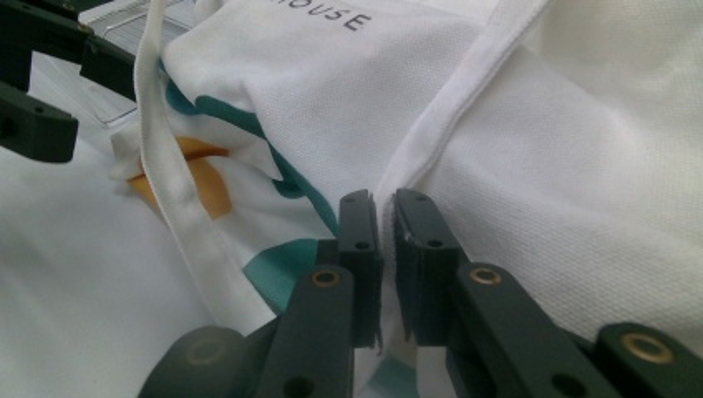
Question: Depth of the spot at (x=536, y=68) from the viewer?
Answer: ~12.0 centimeters

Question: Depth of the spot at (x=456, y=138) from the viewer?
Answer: ~10.7 centimeters

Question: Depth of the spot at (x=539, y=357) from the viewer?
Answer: ~4.9 centimeters

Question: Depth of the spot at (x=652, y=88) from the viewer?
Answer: ~12.0 centimeters

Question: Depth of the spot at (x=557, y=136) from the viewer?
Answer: ~10.5 centimeters

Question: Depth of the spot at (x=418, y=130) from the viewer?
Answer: ~11.2 centimeters

